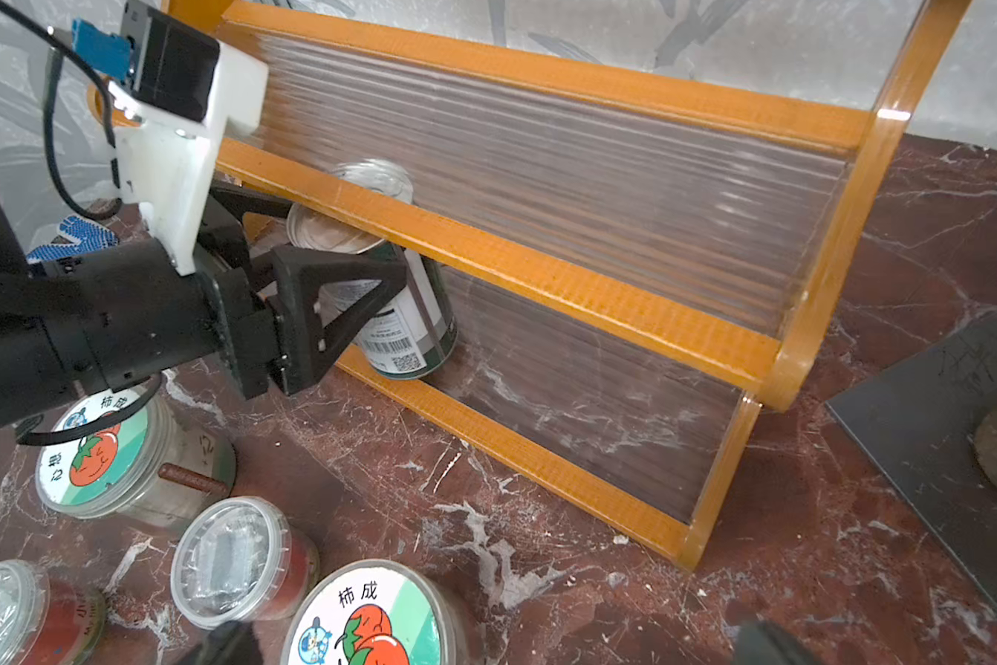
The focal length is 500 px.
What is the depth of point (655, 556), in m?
0.311
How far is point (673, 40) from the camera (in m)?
0.507
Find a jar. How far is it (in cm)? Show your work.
Location: (151, 468)
Edge pixels: (114, 426), (164, 531)
Span in the image = √((164 - 114)² + (531 - 426)²) = 116 px
True span ≈ 7.8 cm
Depth = focal length × true span / span in the image = 500 × 7.8 / 116 = 33.6 cm
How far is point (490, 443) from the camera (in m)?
0.341
